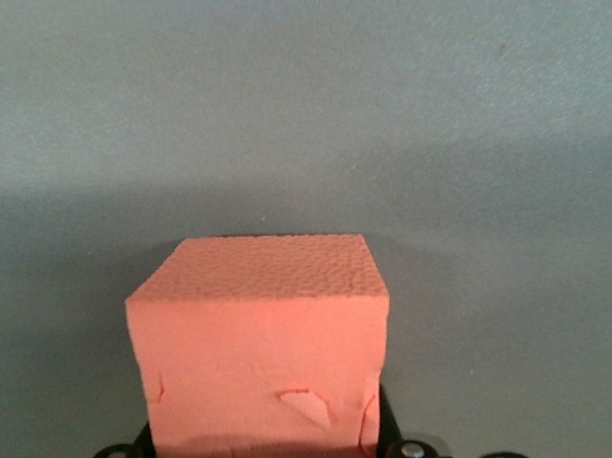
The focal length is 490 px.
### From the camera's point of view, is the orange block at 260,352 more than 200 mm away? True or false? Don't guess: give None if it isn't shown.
false

